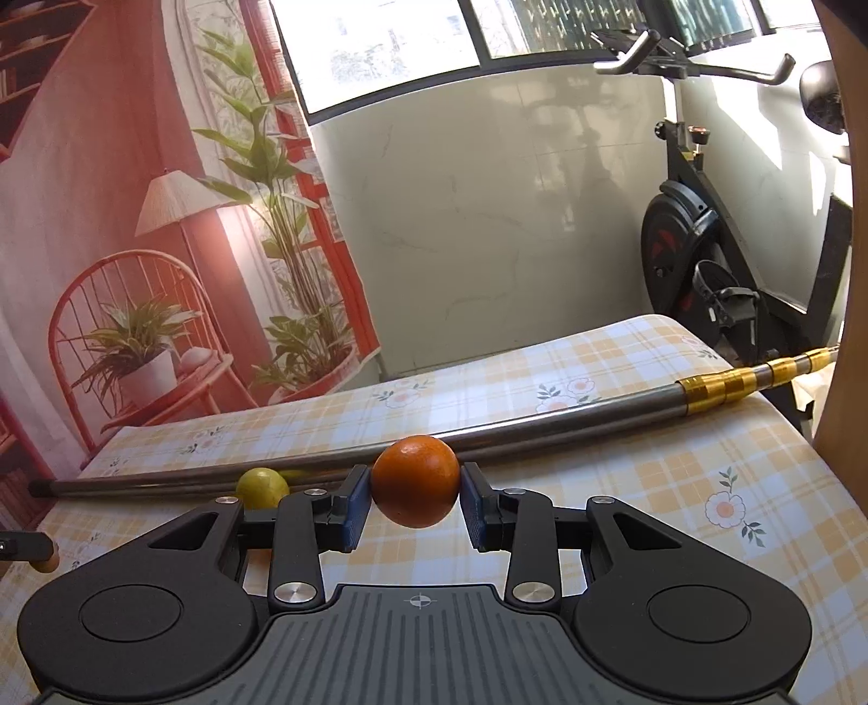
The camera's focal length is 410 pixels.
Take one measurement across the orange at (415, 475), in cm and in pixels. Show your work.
Real span ≈ 3.2 cm
Edges: (415, 435), (415, 528)
Apparent span = 528 - 435 = 93 px
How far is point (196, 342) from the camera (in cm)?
84.1
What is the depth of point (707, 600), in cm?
4.6
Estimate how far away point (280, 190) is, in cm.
97.8
